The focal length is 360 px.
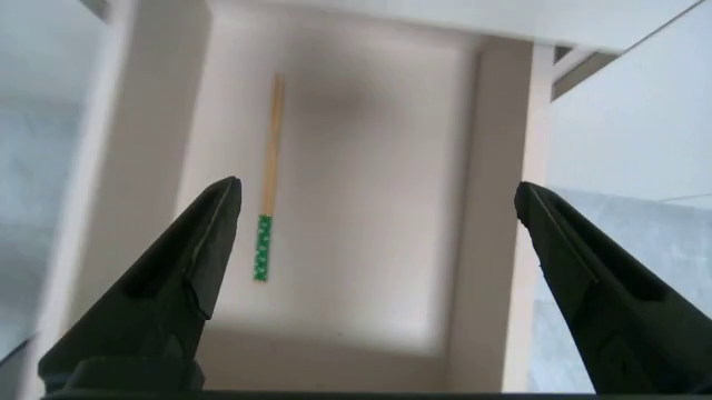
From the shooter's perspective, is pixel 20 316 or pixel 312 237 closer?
pixel 312 237

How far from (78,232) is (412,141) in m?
0.327

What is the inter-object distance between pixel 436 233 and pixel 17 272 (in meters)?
0.847

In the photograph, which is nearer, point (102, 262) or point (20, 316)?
point (102, 262)

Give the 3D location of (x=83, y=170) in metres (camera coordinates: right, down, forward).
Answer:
(-0.201, -0.021, 0.268)

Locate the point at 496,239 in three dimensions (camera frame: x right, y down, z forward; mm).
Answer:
(121, 34, 310)

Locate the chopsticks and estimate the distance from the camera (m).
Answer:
[268,177], 0.419 m

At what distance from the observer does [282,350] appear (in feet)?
1.311

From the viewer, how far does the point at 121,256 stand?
1.025 ft

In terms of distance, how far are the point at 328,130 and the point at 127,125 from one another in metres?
0.205

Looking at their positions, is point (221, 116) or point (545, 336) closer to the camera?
point (221, 116)

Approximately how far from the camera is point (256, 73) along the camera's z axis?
1.384 feet

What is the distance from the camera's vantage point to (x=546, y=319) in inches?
29.43

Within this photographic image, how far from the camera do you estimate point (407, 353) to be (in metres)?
0.401

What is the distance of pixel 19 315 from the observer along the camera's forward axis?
0.724m

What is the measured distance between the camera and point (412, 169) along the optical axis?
0.424 m

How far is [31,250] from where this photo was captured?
0.739 m

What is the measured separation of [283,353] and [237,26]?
374 millimetres
